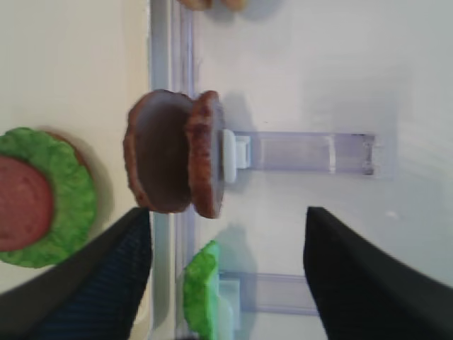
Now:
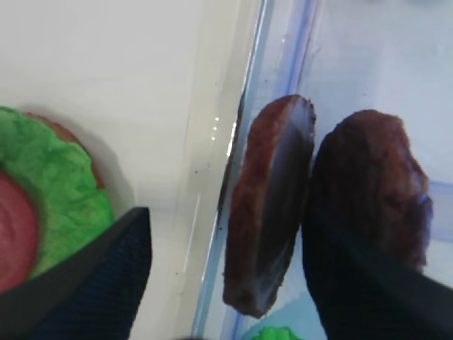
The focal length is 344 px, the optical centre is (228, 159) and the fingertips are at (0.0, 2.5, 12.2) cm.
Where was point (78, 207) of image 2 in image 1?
[71, 178]
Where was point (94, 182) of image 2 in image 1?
[76, 161]
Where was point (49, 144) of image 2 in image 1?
[48, 143]
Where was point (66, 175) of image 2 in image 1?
[61, 160]
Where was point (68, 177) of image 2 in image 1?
[62, 161]
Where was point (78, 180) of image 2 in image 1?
[67, 161]
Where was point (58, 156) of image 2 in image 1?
[55, 150]
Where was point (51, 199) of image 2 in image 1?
[56, 176]
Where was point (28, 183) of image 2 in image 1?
[42, 168]
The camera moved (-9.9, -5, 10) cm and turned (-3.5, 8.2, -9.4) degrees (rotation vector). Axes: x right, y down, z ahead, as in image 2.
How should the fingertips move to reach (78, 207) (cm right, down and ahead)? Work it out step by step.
In image 1: (71, 178)
Lens distortion: small
With the camera's turn undone = (71, 178) rotated by (3.5, -8.2, 9.4) degrees = (8, 125)
Disparity in y = 125 - 207 = -82 px
Pixels from centre = 125 - 159 = -34 px
Depth = (focal length * move down - pixels from centre * move ahead) / disparity = (344 * (-5) - (-34) * 10) / (-82) = (-1720 - (-340)) / (-82) = -1380 / (-82) = 16.8 cm
Right of the camera = (x - centre x) * depth / focal length = (78 - 228) * 16.8 / 344 = -7.3 cm
Down from the camera = (y - centre y) * depth / focal length = (207 - 159) * 16.8 / 344 = 2.3 cm
From the fingertips = (right, down, depth) - fingertips = (-7.3, 2.3, 16.8) - (0.0, 2.5, 12.2) = (-7.3, -0.2, 4.6) cm
Between the fingers? no
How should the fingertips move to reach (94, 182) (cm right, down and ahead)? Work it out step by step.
In image 1: (76, 161)
Lens distortion: small
With the camera's turn undone = (76, 161) rotated by (3.5, -8.2, 9.4) degrees = (16, 108)
Disparity in x = 16 - 94 = -78 px
Pixels from centre = 16 - 228 = -212 px
Depth = (focal length * move right - pixels from centre * move ahead) / disparity = (344 * (-9.9) - (-212) * 10) / (-78) = (-3405.6 - (-2120)) / (-78) = -1285.6 / (-78) = 16.5 cm
Right of the camera = (x - centre x) * depth / focal length = (94 - 228) * 16.5 / 344 = -6.4 cm
Down from the camera = (y - centre y) * depth / focal length = (182 - 159) * 16.5 / 344 = 1.1 cm
From the fingertips = (right, down, depth) - fingertips = (-6.4, 1.1, 16.5) - (0.0, 2.5, 12.2) = (-6.4, -1.4, 4.3) cm
Between the fingers? no
